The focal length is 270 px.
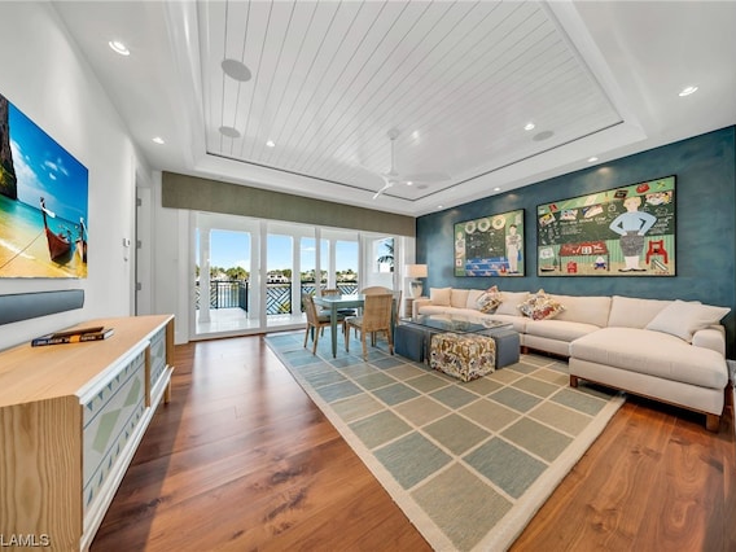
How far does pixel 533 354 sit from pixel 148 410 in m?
4.00

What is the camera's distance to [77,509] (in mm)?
845

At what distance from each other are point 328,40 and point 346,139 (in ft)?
4.89

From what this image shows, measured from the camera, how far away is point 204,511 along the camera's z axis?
130cm

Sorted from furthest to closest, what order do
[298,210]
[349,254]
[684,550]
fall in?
1. [349,254]
2. [298,210]
3. [684,550]

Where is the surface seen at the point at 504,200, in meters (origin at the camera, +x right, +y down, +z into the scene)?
(2.46, -1.35, 4.80)

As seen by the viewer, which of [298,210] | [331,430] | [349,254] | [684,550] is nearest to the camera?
[684,550]

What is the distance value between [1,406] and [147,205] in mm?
4019

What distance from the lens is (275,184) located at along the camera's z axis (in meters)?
4.70

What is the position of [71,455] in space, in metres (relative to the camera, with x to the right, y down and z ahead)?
(-0.85, 0.52, 0.83)

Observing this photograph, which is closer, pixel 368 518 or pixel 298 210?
pixel 368 518

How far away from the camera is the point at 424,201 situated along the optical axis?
5.96 meters

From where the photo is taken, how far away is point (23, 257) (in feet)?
4.29

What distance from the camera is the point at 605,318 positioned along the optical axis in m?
3.37

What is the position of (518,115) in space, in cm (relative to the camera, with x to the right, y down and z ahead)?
(166, -175, 293)

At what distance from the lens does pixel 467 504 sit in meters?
1.27

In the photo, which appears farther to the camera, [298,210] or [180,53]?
[298,210]

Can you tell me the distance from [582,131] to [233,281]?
6.28m

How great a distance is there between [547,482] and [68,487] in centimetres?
192

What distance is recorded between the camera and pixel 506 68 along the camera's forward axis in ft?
7.34

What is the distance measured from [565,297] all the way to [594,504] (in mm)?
3195

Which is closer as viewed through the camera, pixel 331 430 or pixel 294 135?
pixel 331 430

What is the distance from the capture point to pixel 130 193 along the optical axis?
2884mm
